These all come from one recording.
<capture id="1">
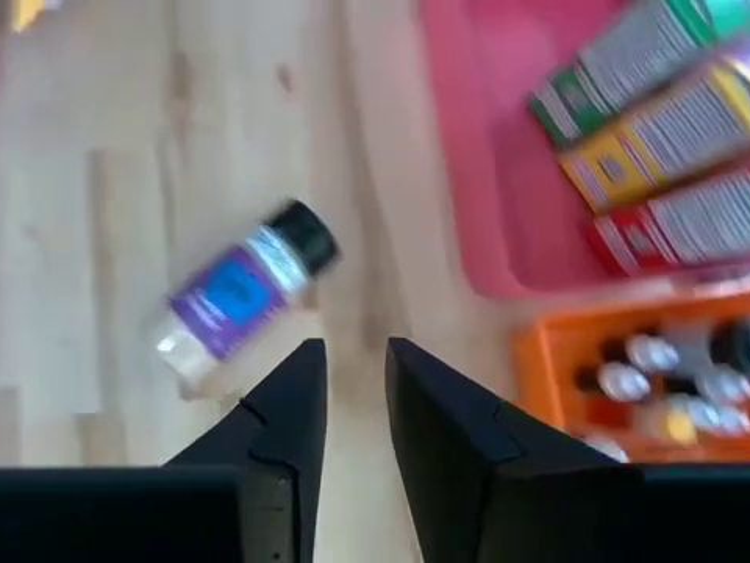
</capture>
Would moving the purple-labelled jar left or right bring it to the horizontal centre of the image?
right
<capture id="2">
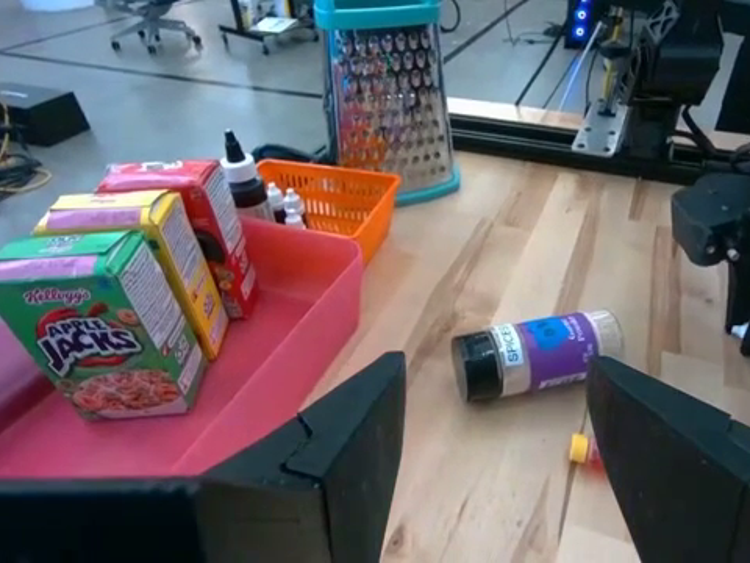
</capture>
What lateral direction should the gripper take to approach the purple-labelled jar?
right
